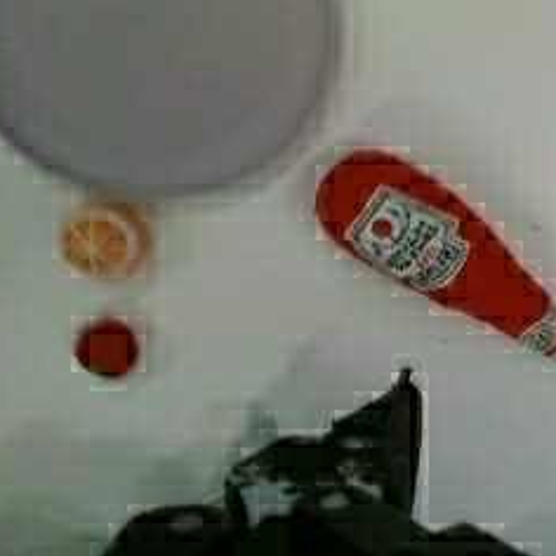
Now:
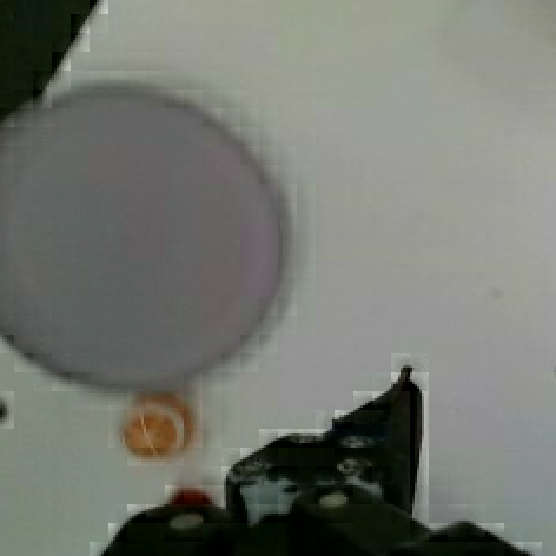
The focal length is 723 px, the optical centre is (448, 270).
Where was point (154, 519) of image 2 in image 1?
on the gripper
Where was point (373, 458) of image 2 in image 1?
on the gripper
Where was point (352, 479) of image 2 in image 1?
on the gripper
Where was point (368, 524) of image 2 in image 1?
on the gripper
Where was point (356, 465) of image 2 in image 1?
on the gripper
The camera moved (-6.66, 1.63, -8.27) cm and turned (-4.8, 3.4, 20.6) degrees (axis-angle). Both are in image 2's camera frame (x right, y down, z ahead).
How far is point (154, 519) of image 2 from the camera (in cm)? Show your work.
Match in image 1: it moves with the camera, so can't triangulate
Estimated depth ≈ 9.7 cm
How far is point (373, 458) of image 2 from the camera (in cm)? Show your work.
Match in image 1: it moves with the camera, so can't triangulate
Estimated depth ≈ 11.6 cm
